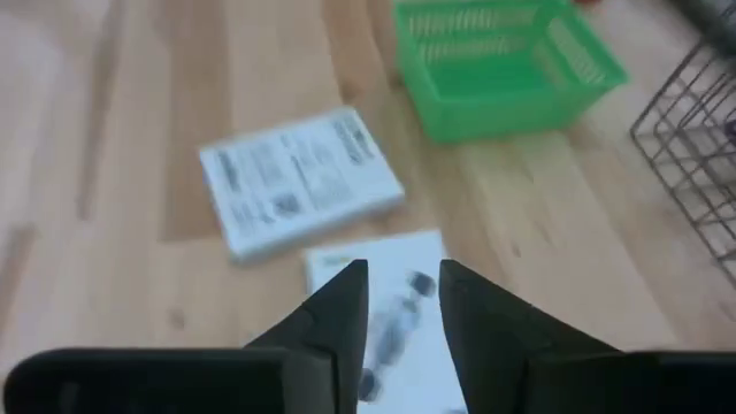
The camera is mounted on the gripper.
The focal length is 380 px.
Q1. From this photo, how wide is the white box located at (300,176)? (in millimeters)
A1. 117mm.

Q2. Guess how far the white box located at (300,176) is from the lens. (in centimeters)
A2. 25.1cm.

